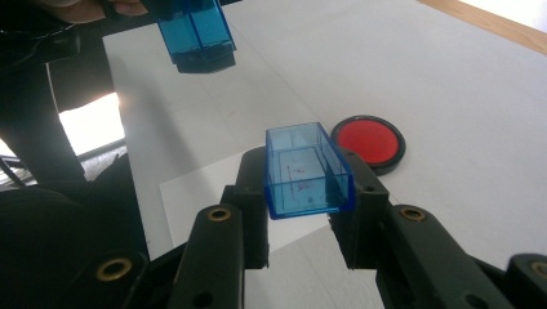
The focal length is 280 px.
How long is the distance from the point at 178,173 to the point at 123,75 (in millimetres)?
206

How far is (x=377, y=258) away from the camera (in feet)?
0.251

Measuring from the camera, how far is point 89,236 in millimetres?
237

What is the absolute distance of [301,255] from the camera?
212 mm

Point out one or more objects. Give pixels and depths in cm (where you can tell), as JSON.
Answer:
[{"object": "stamp", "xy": [196, 32], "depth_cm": 15.9}, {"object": "clear blue cap", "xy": [307, 170]}]

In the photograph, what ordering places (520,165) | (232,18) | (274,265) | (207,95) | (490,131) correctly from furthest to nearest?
1. (232,18)
2. (207,95)
3. (490,131)
4. (520,165)
5. (274,265)

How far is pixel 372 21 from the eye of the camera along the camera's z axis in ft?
1.428

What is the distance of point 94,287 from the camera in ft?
0.166

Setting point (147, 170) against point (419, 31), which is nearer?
point (147, 170)

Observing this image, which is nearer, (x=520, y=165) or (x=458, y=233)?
(x=458, y=233)

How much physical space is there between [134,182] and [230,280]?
0.251 m

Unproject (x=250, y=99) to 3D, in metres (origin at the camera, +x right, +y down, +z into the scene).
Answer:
(-0.026, -0.064, 0.334)

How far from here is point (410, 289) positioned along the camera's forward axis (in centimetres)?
5.6

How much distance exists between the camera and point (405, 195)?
0.238 meters

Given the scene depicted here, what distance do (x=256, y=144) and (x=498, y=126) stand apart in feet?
0.802

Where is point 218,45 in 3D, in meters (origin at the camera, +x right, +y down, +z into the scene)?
(-0.031, -0.063, 0.162)

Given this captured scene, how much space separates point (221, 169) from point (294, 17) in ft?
1.035

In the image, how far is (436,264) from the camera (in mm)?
53
